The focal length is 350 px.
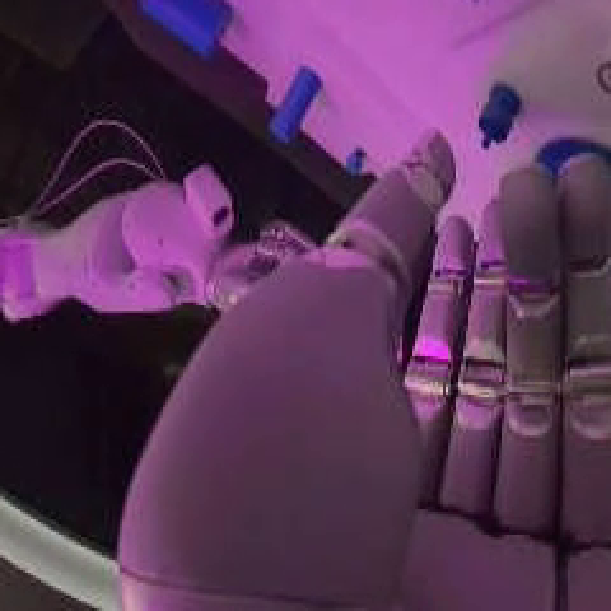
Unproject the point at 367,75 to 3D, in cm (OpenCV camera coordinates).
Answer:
(3.1, -10.1, 17.0)

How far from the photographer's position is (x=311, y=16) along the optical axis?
0.15 meters

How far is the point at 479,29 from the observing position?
9.1 centimetres

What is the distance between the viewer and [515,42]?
0.277ft

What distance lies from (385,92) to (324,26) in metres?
0.04

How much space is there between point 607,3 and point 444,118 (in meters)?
0.11

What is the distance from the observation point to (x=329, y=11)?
5.61 inches

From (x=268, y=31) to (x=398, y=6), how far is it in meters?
0.12

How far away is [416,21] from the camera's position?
0.11 meters

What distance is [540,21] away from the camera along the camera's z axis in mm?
71

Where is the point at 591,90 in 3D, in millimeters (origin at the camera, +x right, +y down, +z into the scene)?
(87, -56, 75)

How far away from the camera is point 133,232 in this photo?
34.0cm

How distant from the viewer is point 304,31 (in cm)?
17.3

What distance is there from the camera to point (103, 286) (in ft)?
1.19

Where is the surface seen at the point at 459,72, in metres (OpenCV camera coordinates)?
(0.060, -0.078, 0.119)

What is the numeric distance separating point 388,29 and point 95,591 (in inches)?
88.65

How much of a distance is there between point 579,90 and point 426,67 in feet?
0.23
